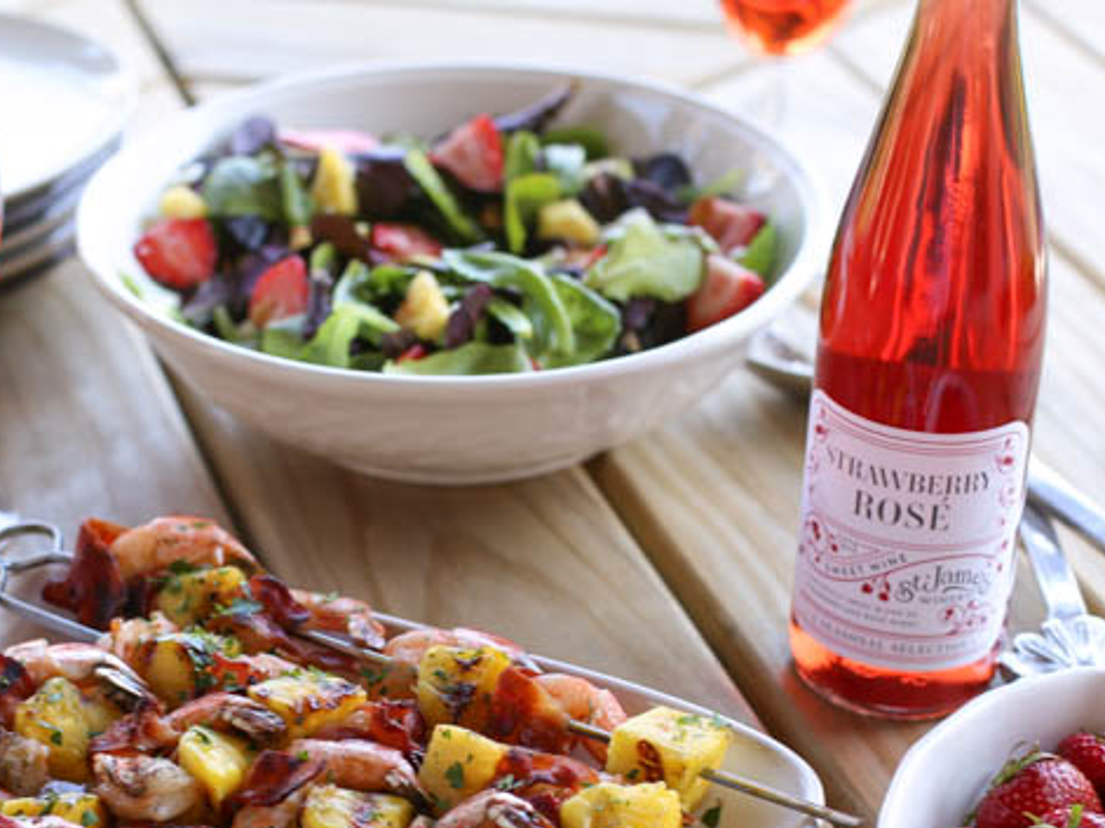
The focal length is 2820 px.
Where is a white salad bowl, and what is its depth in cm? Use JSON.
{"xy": [465, 402], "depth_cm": 102.1}
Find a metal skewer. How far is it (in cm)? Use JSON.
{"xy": [604, 735], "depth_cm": 91.4}
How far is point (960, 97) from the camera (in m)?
0.948
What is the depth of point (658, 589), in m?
1.063
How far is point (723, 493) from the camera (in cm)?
111.2
